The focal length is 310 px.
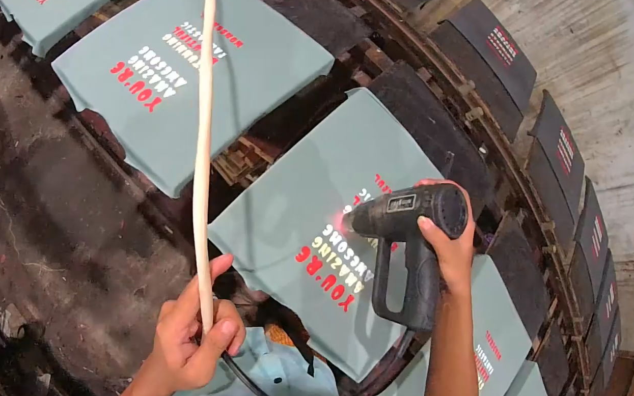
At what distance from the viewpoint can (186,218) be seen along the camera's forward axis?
1302 millimetres

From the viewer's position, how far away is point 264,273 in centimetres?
49.4

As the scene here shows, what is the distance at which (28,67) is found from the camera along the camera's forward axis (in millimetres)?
1147

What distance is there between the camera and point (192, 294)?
0.660ft

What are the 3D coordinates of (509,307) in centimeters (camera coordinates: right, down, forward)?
(53.3, 26.4, 69.0)

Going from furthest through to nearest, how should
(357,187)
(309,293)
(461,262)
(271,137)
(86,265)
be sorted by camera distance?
(86,265), (271,137), (357,187), (309,293), (461,262)

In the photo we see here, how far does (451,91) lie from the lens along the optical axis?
78.4 cm

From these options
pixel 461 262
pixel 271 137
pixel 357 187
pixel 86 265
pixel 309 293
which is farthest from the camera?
pixel 86 265

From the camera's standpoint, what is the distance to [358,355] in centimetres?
52.4

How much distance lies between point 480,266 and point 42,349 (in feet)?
5.860

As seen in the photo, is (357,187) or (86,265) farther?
(86,265)

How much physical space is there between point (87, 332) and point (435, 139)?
1536 mm

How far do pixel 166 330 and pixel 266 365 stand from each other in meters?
0.199

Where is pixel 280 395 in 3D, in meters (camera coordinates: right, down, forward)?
(-0.032, 0.215, 0.293)

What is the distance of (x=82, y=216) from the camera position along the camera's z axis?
117.0 cm

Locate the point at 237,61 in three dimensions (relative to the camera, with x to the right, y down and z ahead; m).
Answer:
(-0.141, -0.270, 0.555)

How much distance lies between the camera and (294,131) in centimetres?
82.8

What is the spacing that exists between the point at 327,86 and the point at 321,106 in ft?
0.250

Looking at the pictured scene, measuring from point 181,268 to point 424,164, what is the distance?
1.107 metres

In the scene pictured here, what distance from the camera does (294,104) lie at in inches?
32.90

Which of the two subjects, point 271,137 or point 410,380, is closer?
point 410,380

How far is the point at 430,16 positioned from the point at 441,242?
6.470 feet
